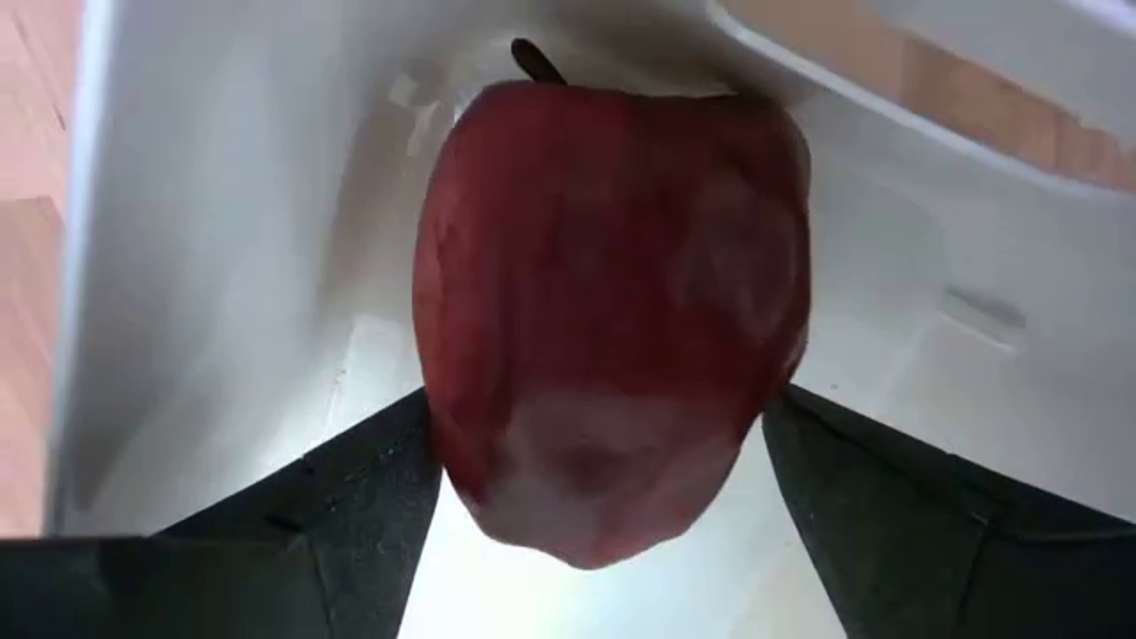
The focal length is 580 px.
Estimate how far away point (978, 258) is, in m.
0.143
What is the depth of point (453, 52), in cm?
11.8
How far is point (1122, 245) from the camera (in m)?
0.143
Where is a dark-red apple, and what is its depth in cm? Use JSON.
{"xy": [611, 320], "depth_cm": 8.3}
